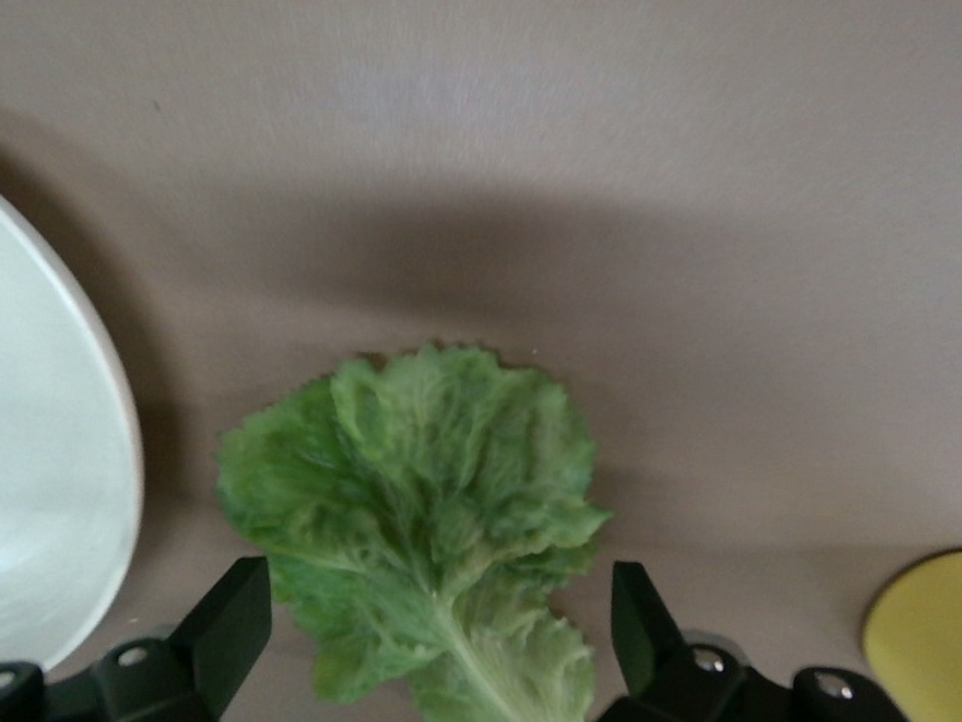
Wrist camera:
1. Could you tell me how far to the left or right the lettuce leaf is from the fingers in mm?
left: 8
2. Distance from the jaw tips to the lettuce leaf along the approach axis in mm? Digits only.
15
